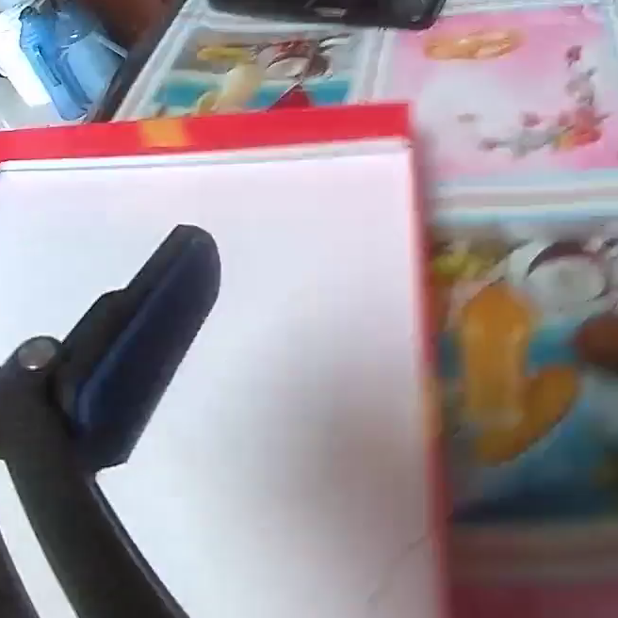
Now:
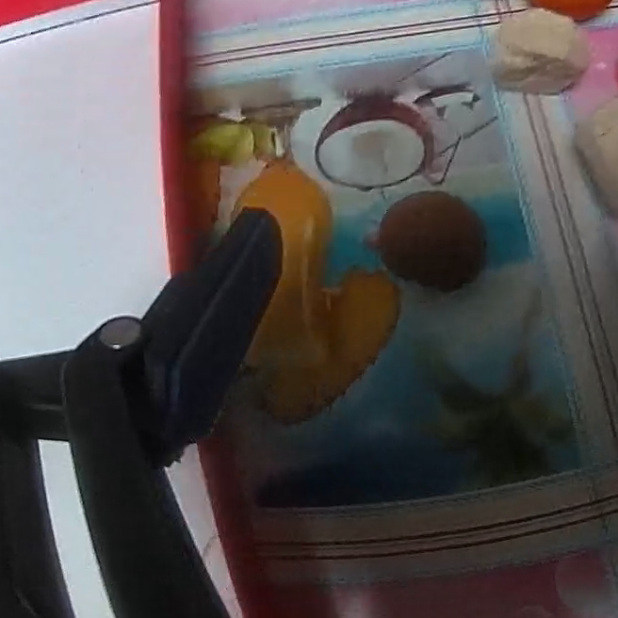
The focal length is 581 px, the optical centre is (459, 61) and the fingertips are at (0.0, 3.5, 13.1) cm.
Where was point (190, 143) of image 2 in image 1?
[429, 266]
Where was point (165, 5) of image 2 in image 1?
[412, 159]
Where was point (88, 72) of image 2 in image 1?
[343, 201]
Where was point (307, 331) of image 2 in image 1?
[510, 403]
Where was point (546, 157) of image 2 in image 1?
out of view
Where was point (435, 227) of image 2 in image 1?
[608, 338]
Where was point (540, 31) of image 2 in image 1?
out of view
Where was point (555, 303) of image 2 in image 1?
out of view
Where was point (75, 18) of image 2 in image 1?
[326, 154]
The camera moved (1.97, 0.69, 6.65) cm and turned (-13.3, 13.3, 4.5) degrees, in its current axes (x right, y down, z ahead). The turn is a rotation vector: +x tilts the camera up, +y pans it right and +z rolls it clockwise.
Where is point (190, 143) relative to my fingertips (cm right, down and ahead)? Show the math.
Same point in image 1: (429, 266)
Lens distortion: too large to triangulate
Depth ≈ 16.0 cm
Right of the camera ≈ -8.1 cm
Down from the camera ≈ 2.5 cm
Offset = (right, down, depth) - fingertips = (-8.1, 2.5, 16.0) - (0.0, 3.5, 13.1) = (-8.1, -1.0, 2.9) cm
Between the fingers? no
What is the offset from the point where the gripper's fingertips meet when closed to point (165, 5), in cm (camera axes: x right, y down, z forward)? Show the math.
Same point in image 1: (412, 159)
Lens distortion: too large to triangulate
Depth ≈ 17.0 cm
Right of the camera ≈ -9.5 cm
Down from the camera ≈ -1.8 cm
Offset = (right, down, depth) - fingertips = (-9.5, -1.8, 17.0) - (0.0, 3.5, 13.1) = (-9.5, -5.3, 3.9) cm
Between the fingers? no
